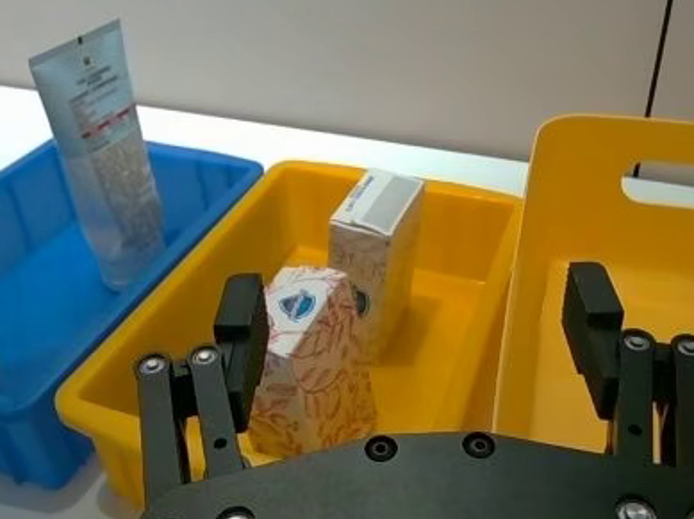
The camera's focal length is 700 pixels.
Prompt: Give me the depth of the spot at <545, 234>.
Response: 443 mm

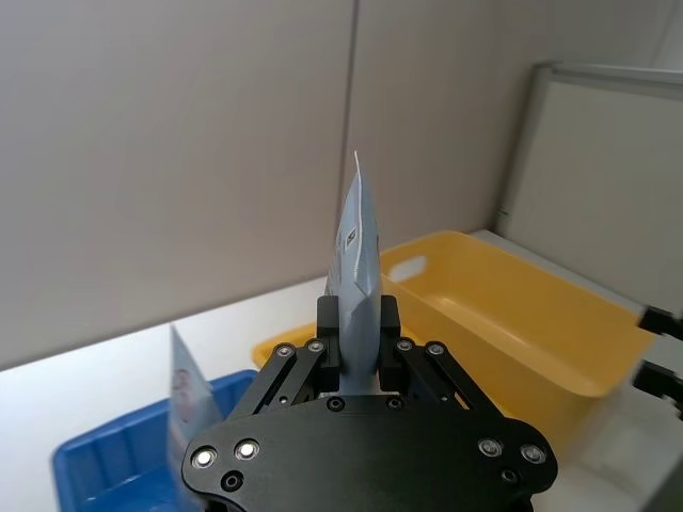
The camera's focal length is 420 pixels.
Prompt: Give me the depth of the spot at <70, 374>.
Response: 448 mm

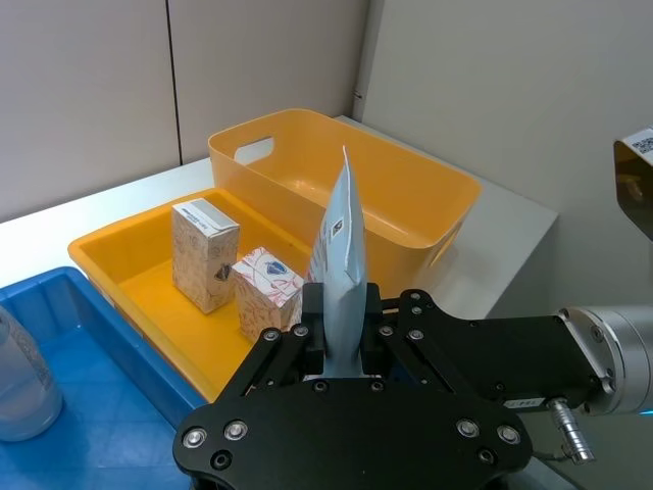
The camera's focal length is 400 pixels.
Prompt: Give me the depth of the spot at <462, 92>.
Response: 666 mm

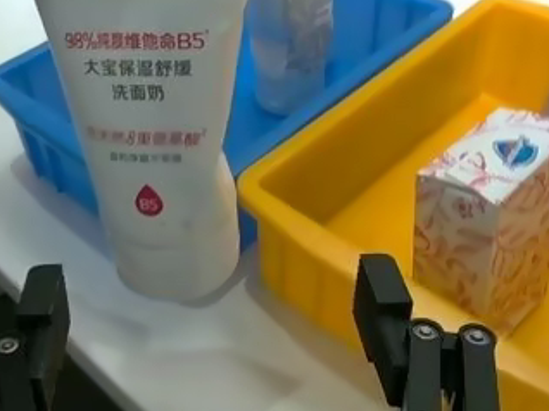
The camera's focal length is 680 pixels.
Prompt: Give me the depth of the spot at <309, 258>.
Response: 299 mm

